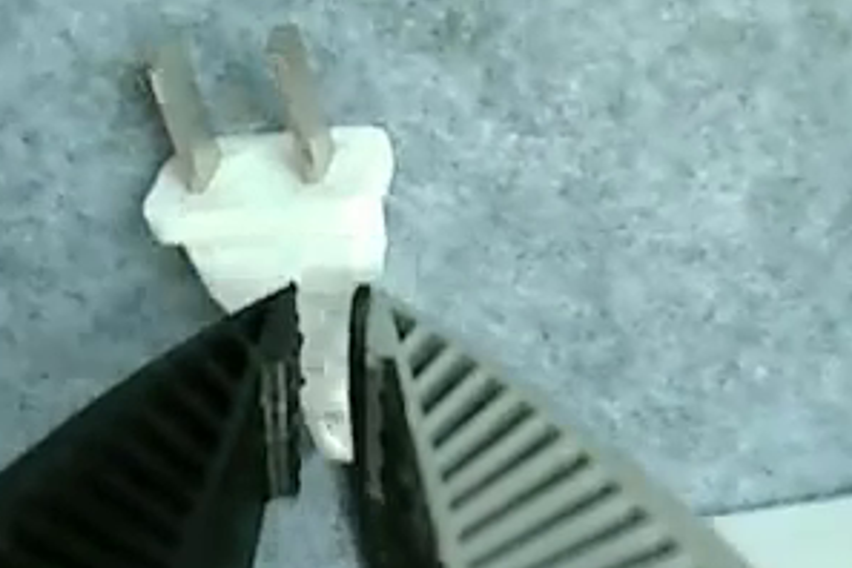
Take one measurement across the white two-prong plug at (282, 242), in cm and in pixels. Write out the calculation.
Actual span ≈ 2.4 cm
Endpoints: (158, 240), (384, 245)
Span in the image = √((384 - 158)² + (245 - 240)²) = 226 px
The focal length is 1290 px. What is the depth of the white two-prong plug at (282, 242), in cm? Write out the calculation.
Distance from the camera = focal length × actual span / span in the image = 1290 × 2.4 / 226 = 13.7 cm
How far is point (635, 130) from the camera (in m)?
0.141
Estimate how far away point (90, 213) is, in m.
0.142
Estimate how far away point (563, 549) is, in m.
0.093
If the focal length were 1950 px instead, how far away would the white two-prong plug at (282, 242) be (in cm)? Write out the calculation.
Distance from the camera = focal length × actual span / span in the image = 1950 × 2.4 / 226 = 20.7 cm
